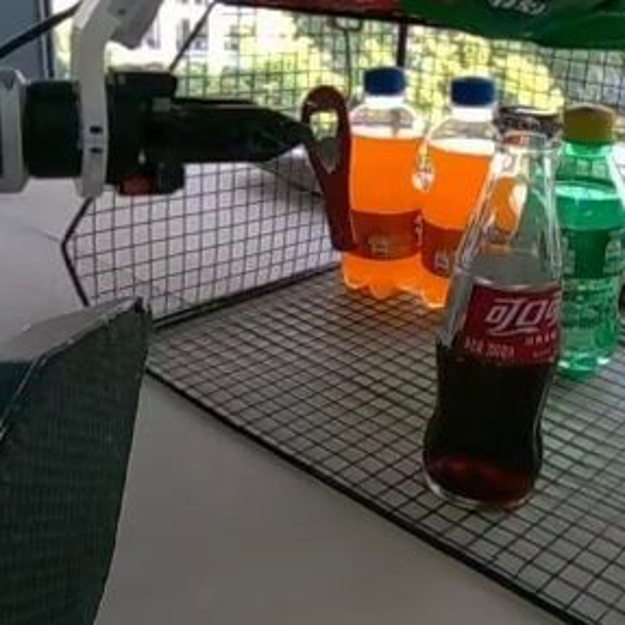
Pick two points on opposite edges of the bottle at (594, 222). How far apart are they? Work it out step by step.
Physical span ≈ 15.3 cm
Edges: (592, 105), (598, 364)
Span in the image = √((598 − 592)² + (364 − 105)²) = 259 px
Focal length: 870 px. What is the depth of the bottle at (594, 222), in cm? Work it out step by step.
Distance = focal length × physical span ÷ span in the image = 870 × 15.3 ÷ 259 = 51.4 cm
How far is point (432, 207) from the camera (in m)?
0.561
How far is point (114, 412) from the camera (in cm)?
9.1
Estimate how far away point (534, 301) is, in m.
0.370
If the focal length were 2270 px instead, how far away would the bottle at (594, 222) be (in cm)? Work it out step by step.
Distance = focal length × physical span ÷ span in the image = 2270 × 15.3 ÷ 259 = 134.1 cm
